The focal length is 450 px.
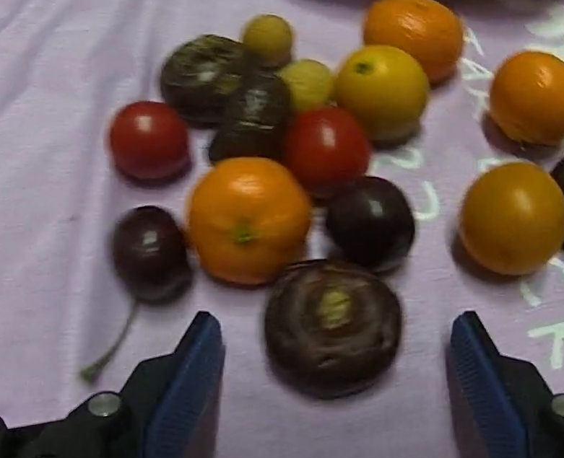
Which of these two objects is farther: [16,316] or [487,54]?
[487,54]

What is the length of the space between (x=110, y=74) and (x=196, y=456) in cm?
17.3

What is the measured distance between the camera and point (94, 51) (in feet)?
0.685

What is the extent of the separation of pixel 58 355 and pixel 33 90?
0.142 metres

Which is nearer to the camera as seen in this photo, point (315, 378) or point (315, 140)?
point (315, 378)

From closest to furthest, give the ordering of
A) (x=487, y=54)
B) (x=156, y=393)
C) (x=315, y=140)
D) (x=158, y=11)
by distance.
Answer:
(x=156, y=393) < (x=315, y=140) < (x=487, y=54) < (x=158, y=11)

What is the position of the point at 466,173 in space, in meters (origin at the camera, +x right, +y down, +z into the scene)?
(0.070, -0.021, 0.158)

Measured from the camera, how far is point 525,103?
0.458 ft

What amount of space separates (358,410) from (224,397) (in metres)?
0.039

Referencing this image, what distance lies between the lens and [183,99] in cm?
16.7

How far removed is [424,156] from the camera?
163mm

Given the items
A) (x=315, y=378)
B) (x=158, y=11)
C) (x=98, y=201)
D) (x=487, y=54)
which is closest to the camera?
(x=315, y=378)

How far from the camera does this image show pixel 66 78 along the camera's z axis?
0.655ft

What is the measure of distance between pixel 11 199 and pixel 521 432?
19.4 cm

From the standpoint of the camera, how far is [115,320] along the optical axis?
0.451 feet

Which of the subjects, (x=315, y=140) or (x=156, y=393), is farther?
(x=315, y=140)

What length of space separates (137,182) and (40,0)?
0.200 m

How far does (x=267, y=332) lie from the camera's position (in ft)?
0.395

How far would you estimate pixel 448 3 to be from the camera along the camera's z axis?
0.685 ft

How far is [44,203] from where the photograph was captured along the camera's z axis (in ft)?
0.535

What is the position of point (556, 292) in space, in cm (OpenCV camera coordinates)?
(9.3, 2.3, 13.0)

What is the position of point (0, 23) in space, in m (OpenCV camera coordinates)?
(-0.203, -0.138, 0.241)
